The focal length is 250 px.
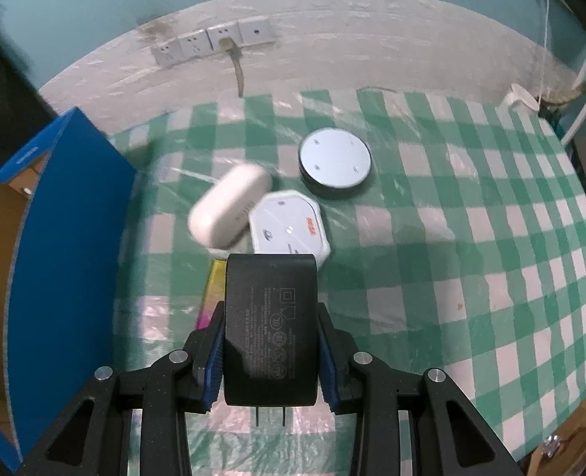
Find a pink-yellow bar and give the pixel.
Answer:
(212, 296)

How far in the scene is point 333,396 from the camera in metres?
0.07

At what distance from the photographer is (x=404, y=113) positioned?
21.2cm

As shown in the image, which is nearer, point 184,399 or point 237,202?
point 184,399

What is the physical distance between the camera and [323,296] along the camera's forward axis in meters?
0.16

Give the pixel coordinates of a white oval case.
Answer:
(230, 209)

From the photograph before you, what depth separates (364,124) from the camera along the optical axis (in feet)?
0.69

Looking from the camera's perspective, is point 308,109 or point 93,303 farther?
point 308,109

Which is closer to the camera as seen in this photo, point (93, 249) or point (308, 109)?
point (93, 249)

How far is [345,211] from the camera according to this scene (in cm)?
18.2

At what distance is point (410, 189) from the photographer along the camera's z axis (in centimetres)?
18.1

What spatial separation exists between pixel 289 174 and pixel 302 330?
136 millimetres

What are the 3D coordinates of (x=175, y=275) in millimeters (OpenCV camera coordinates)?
(-88, 28, 175)

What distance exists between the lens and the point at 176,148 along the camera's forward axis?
0.22 m

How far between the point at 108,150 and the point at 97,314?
14.5cm

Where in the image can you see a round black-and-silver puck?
(336, 160)

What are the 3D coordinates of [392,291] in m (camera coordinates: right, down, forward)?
(0.066, 0.035, 0.156)

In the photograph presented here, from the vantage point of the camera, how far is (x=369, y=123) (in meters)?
0.21

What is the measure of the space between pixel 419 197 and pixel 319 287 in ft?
0.34

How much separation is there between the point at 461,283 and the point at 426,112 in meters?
0.17

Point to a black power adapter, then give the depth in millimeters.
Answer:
(271, 328), 97 millimeters
